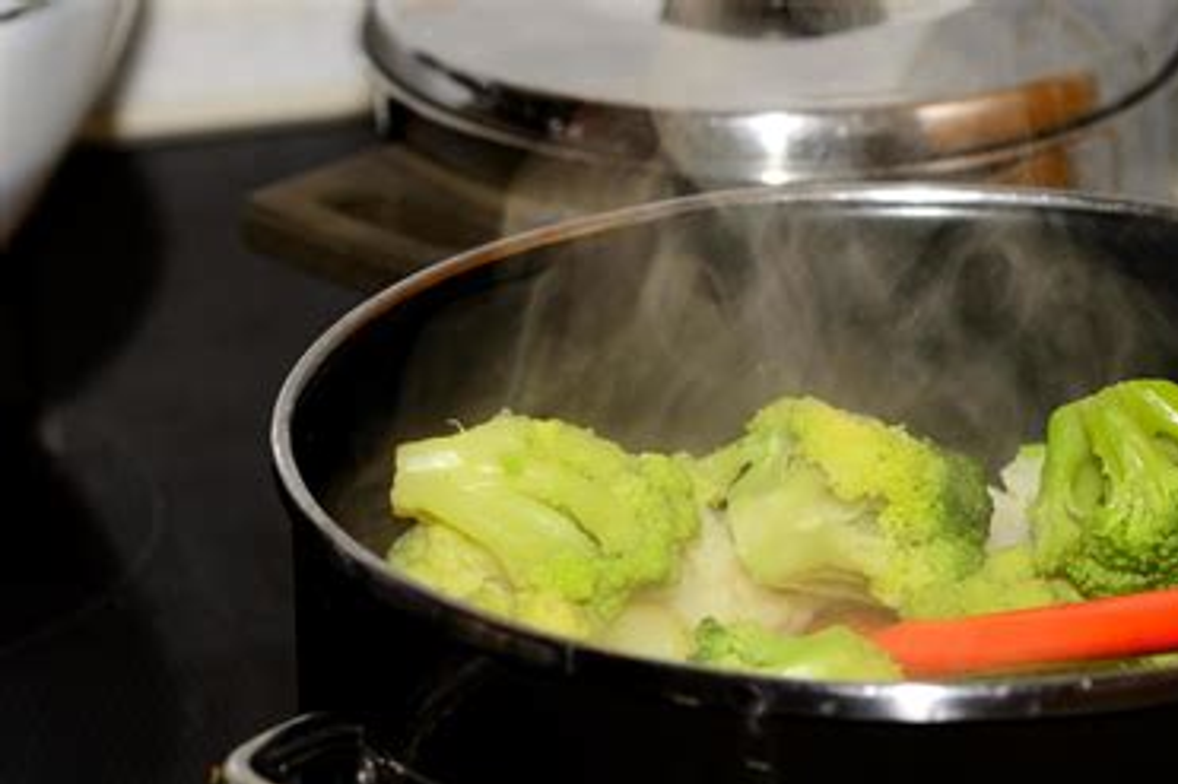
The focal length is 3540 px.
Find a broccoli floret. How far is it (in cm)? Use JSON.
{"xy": [544, 518], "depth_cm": 68.1}
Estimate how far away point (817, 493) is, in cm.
69.5
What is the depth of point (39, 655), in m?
0.873
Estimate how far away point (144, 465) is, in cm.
97.1
